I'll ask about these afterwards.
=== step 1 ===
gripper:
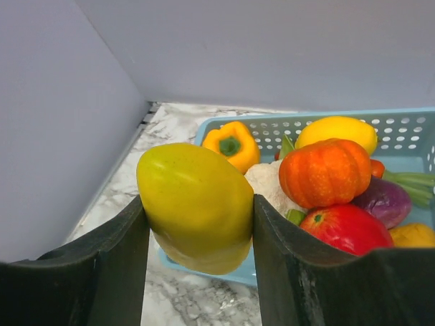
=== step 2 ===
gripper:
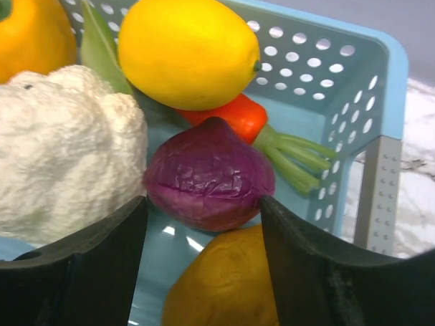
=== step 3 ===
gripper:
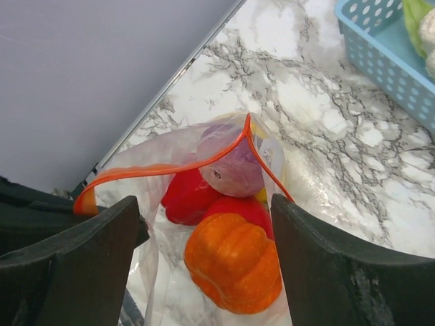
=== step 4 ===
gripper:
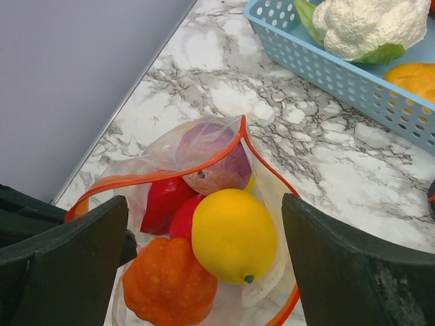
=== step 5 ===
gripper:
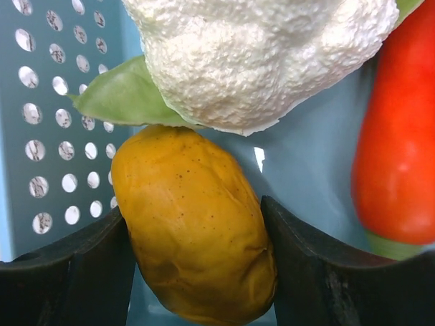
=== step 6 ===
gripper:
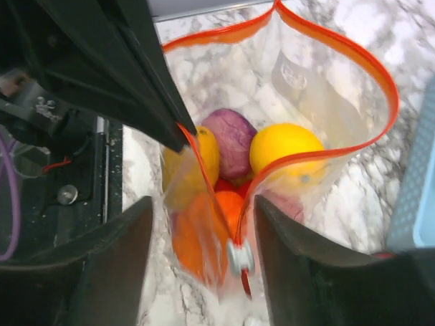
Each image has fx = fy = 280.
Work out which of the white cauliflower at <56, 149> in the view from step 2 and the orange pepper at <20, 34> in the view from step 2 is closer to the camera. the white cauliflower
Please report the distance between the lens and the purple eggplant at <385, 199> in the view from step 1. 0.273 m
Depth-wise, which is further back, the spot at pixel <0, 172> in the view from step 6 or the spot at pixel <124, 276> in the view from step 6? the spot at pixel <0, 172> in the view from step 6
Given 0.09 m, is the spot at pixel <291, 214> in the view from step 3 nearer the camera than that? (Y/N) N
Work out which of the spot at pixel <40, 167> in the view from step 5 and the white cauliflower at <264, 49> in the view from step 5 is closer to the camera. the white cauliflower at <264, 49> in the view from step 5
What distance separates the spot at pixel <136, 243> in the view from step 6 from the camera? 0.113 m
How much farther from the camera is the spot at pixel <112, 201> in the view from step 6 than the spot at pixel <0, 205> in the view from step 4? 0.277 m
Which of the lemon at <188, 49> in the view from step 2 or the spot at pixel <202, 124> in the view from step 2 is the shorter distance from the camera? the lemon at <188, 49> in the view from step 2
